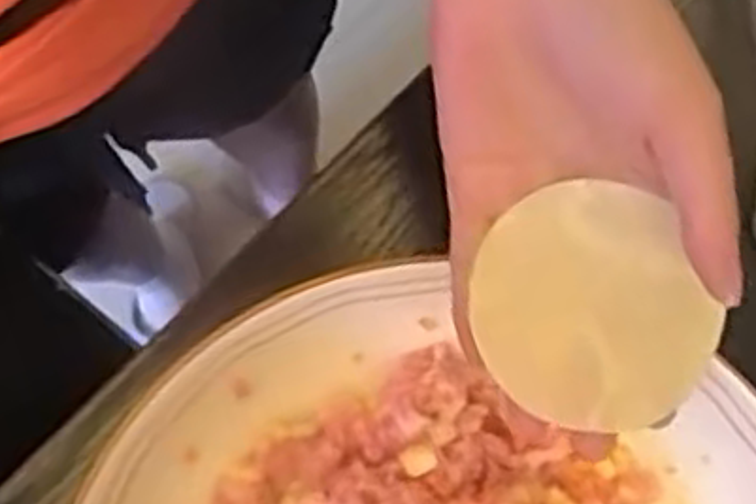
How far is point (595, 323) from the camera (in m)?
0.356
